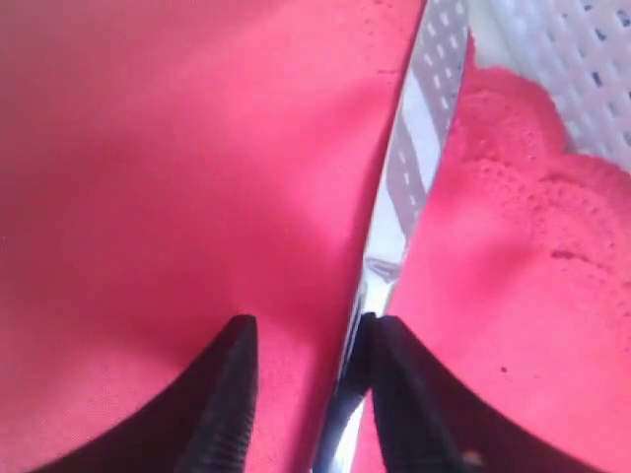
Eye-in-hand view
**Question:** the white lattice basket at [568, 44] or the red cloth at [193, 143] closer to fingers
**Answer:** That would be the red cloth.

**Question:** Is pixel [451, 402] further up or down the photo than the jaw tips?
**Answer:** In the photo, pixel [451, 402] appears further down.

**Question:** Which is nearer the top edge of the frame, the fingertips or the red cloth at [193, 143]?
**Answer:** The red cloth at [193, 143] is nearer the top of the frame than the fingertips.

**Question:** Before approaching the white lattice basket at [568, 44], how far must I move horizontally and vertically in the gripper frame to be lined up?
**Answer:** It's 7.0 cm right and 6.9 cm up.

